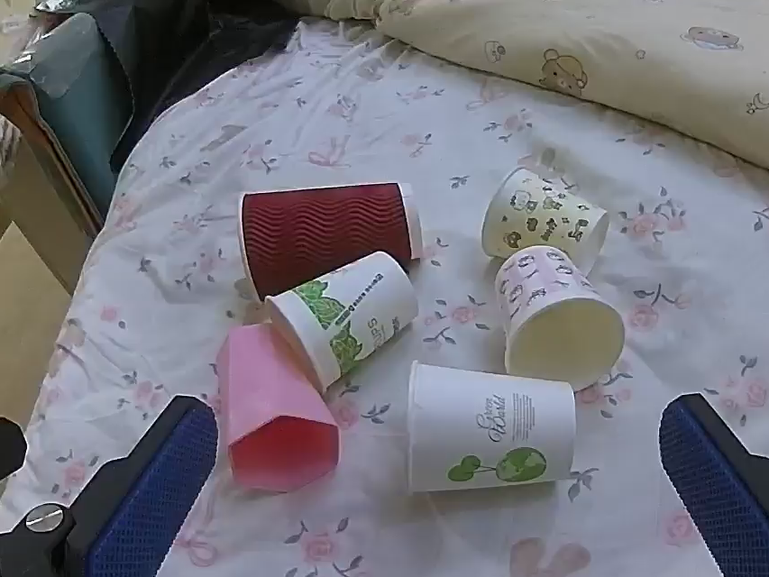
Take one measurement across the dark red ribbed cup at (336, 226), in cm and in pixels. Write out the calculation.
Physical size ~ 12.8 cm
Edge pixels: (241, 249), (416, 208)
Size in pixels = sqrt((416 - 241)**2 + (249 - 208)**2) = 180 px
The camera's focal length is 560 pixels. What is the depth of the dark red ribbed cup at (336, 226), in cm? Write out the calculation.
Distance from the camera = focal length * physical size / size in pixels = 560 * 12.8 / 180 = 39.8 cm
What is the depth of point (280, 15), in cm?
101.7
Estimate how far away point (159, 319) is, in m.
0.428
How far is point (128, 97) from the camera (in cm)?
65.6
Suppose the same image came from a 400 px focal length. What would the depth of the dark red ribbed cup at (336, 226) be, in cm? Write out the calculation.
Distance from the camera = focal length * physical size / size in pixels = 400 * 12.8 / 180 = 28.4 cm
